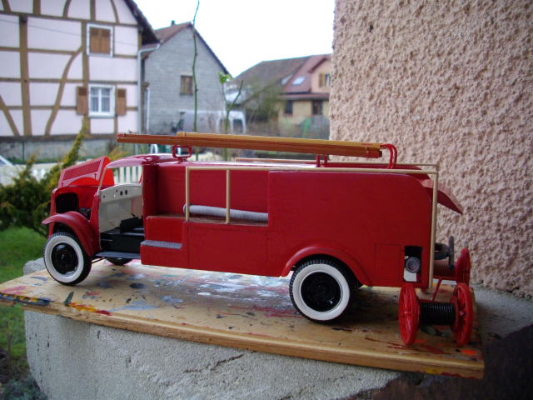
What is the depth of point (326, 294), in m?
0.635
